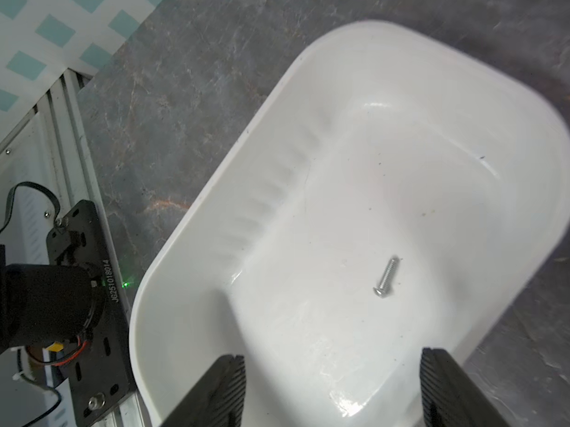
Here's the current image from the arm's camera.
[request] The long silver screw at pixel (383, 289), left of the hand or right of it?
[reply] right
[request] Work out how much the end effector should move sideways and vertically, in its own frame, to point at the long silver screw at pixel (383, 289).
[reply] It's 3.2cm right and 5.1cm down.
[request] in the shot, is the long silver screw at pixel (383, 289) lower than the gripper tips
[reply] No.
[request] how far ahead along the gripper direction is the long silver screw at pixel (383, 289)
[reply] About 9.4cm along the axis.
